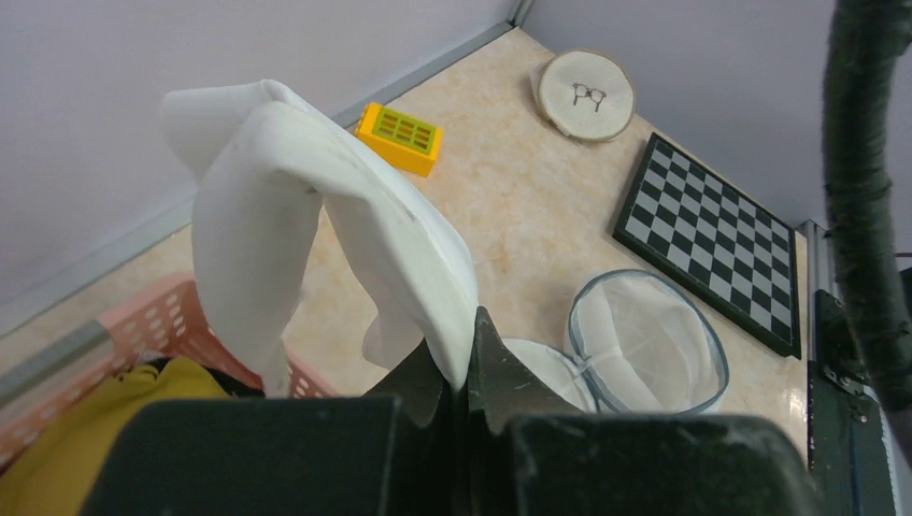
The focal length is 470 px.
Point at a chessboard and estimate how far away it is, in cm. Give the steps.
Pixel: (698, 230)
Edge pixels: (632, 183), (797, 299)
Size in the image = √((797 - 632)² + (299 - 183)²) = 202 px
Physical size ≈ 31.4 cm
Depth = focal length × physical size / size in the image = 470 × 31.4 / 202 = 73.1 cm
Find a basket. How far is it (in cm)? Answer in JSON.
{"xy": [156, 323], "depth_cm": 32.2}
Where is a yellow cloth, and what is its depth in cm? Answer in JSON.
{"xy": [48, 478], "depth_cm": 27.0}
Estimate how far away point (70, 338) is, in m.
0.280
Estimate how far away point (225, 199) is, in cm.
10.4
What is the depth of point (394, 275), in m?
0.095
